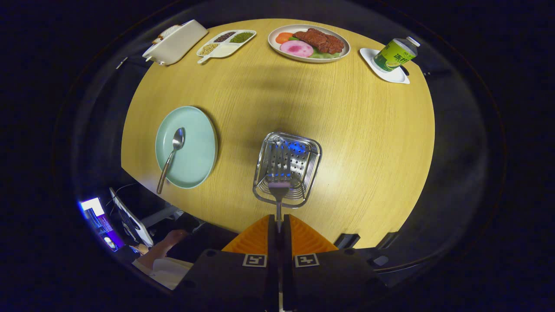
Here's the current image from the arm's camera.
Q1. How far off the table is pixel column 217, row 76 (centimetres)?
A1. ~0.0 centimetres

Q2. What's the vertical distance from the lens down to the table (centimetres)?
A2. ~27.1 centimetres

